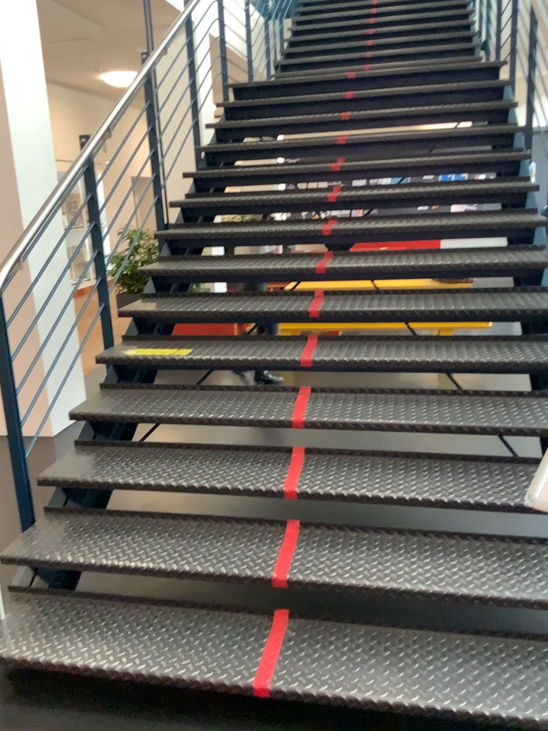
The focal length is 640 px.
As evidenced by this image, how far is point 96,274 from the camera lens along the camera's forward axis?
323cm

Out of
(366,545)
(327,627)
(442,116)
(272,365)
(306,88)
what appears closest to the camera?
(327,627)

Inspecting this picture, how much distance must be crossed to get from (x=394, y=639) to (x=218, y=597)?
674mm

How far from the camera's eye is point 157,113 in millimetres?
3779

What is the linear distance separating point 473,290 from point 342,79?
8.09 ft

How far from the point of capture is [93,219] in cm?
309

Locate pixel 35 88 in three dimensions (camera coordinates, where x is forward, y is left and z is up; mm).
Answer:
(4099, 1531, 1773)

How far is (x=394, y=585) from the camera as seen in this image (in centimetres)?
202

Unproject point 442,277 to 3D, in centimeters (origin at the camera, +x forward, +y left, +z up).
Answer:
(317, -83, 43)

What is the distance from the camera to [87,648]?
207cm

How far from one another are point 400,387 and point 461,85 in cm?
275

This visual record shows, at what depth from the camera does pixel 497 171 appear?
383 cm

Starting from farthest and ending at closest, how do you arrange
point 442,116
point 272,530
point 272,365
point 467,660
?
1. point 442,116
2. point 272,365
3. point 272,530
4. point 467,660

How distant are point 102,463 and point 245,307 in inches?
43.0

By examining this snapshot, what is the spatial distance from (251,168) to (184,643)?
3.04 meters

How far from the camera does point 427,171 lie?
396 cm

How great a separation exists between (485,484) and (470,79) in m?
3.27

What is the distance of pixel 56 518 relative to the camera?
256 cm

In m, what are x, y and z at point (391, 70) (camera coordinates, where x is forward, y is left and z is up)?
(4.75, -0.87, 2.19)

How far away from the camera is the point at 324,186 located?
13.0 ft

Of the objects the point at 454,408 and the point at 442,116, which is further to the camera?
the point at 442,116

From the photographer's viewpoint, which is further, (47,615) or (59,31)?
(59,31)

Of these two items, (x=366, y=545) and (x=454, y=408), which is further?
(x=454, y=408)
